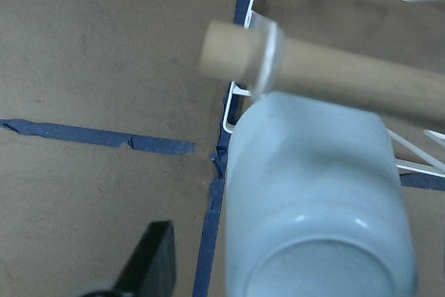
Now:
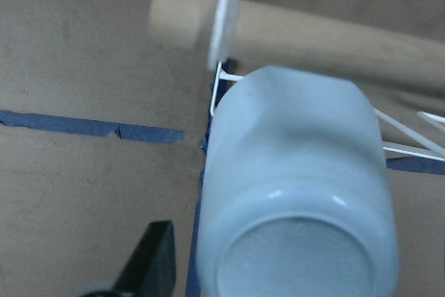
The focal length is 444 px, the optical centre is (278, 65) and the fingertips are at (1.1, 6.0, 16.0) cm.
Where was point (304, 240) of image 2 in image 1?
[330, 260]
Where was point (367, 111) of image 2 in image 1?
[383, 132]
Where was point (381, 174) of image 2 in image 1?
[399, 197]
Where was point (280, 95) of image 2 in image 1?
[302, 118]
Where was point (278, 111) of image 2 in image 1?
[301, 134]
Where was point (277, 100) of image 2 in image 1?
[299, 123]
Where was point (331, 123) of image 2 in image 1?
[352, 147]
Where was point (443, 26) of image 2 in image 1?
out of view
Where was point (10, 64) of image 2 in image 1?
[27, 74]
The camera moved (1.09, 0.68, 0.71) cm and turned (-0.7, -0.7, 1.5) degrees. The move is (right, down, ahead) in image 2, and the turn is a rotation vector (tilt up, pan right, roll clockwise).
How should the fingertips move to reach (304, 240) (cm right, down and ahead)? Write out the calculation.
In image 1: (330, 260)
Lens distortion: small
Without the rotation = (330, 260) rotated by (0.7, 0.7, -1.5) degrees = (340, 252)
Shift in x = 340 - 304 = 36 px
Pixels from centre = 340 - 278 = 62 px
Depth = (focal length * move right - pixels from centre * move ahead) / shift = (444 * 1.09 - 62 * 0.71) / 36 = (483.96 - 44.02) / 36 = 439.94 / 36 = 12.2 cm
Right of the camera = (x - centre x) * depth / focal length = (304 - 278) * 12.2 / 444 = 0.7 cm
Down from the camera = (y - centre y) * depth / focal length = (240 - 65) * 12.2 / 444 = 4.8 cm
From the fingertips = (right, down, depth) - fingertips = (0.7, 4.8, 12.2) - (1.1, 6.0, 16.0) = (-0.4, -1.2, -3.8) cm
Between the fingers? maybe
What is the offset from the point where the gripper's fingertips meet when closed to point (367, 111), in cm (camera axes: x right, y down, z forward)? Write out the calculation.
In image 1: (383, 132)
Lens distortion: small
Without the rotation = (383, 132) rotated by (0.7, 0.7, -1.5) degrees = (390, 124)
Shift in x = 390 - 367 = 23 px
Pixels from centre = 390 - 278 = 112 px
Depth = (focal length * move right - pixels from centre * move ahead) / shift = (444 * 1.09 - 112 * 0.71) / 23 = (483.96 - 79.52) / 23 = 404.44 / 23 = 17.6 cm
Right of the camera = (x - centre x) * depth / focal length = (367 - 278) * 17.6 / 444 = 3.5 cm
Down from the camera = (y - centre y) * depth / focal length = (111 - 65) * 17.6 / 444 = 1.8 cm
From the fingertips = (right, down, depth) - fingertips = (3.5, 1.8, 17.6) - (1.1, 6.0, 16.0) = (2.4, -4.2, 1.6) cm
Between the fingers? no
